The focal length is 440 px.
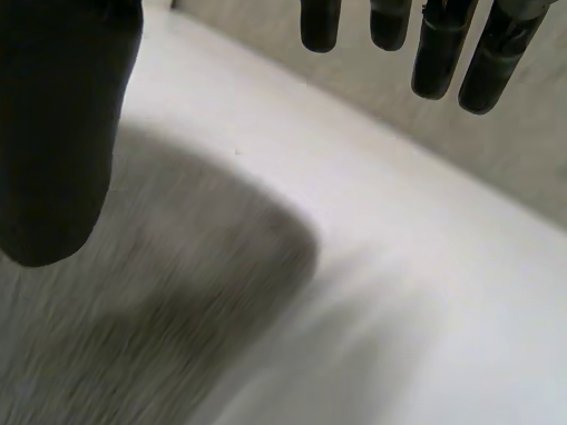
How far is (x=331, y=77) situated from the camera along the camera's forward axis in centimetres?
71.7

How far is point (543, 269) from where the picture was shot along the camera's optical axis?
0.412 metres

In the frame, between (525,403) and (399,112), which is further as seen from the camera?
(399,112)

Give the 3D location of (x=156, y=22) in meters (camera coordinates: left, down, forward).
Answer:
(0.202, -0.302, 0.698)

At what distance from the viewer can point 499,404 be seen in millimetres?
264

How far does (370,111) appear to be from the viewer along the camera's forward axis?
0.673 meters

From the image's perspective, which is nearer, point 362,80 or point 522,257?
point 522,257

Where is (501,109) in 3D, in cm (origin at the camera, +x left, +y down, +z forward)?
(-29.1, -13.7, 56.8)

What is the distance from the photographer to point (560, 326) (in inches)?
13.35

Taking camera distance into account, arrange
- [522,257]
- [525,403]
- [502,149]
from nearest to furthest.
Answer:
[525,403]
[522,257]
[502,149]

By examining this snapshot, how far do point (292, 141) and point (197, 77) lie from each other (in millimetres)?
169

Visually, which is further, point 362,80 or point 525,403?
point 362,80

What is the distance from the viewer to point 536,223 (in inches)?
19.93

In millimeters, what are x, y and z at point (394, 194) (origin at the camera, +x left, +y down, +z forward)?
(-113, -19, 443)

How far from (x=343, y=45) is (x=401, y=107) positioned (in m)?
0.141

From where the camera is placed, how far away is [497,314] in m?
0.333

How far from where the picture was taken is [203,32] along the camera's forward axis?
737 mm

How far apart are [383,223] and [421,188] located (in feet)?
0.389

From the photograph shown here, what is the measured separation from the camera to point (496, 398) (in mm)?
267

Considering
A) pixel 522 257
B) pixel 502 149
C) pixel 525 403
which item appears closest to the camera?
pixel 525 403

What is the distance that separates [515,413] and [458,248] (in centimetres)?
16.4

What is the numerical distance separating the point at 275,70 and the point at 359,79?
13.4 centimetres
